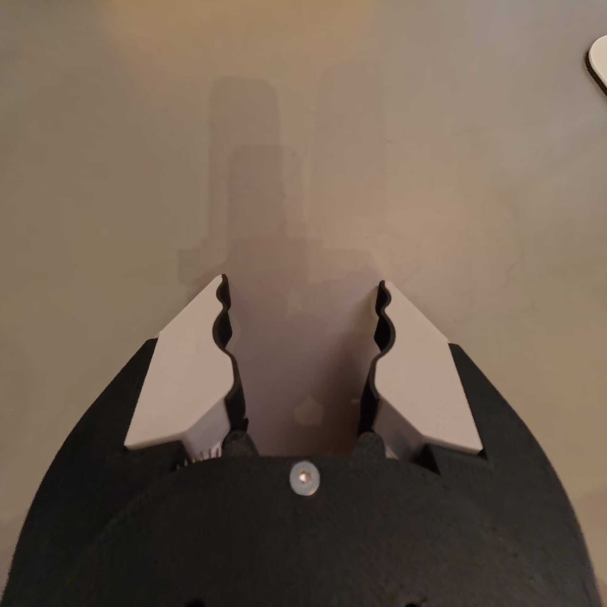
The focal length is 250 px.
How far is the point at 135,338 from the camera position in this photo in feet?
0.465

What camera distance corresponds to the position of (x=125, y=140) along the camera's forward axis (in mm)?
173

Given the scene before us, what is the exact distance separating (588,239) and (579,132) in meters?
0.087

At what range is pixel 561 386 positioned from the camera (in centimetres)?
14.1

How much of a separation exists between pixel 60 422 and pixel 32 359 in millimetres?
38

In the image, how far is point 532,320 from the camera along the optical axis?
15.0 cm

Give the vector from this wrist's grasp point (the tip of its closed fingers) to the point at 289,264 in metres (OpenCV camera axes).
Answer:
(-0.009, -0.009, 0.003)

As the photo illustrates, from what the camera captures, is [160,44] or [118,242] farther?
[160,44]

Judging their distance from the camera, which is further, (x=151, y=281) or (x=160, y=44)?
(x=160, y=44)

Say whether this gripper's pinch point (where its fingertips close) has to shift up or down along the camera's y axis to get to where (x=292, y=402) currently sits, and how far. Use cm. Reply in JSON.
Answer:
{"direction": "down", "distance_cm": 6.8}

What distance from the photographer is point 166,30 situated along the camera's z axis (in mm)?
199

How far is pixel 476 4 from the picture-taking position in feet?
0.705

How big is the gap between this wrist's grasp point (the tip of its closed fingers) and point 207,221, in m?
0.072

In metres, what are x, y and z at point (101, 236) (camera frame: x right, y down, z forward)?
(-0.123, -0.041, 0.156)

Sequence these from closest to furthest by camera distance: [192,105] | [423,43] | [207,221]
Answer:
[207,221], [192,105], [423,43]

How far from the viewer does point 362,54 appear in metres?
0.198

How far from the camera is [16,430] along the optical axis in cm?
12.9

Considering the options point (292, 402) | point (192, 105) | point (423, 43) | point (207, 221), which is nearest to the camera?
point (292, 402)

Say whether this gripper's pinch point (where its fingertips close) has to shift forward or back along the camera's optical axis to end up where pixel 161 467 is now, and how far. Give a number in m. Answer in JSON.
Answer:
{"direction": "back", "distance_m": 0.098}

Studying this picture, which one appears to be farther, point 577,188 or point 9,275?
point 577,188

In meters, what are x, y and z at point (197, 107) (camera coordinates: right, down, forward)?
(-0.075, -0.140, 0.182)

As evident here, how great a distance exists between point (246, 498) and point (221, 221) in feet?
0.491

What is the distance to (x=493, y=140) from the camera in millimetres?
182

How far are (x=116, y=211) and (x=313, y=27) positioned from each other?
8.27 inches

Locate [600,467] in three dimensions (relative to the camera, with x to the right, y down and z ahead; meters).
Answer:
(0.154, 0.085, 0.132)

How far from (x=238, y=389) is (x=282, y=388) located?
70mm

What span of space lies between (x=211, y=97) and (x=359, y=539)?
24.8cm
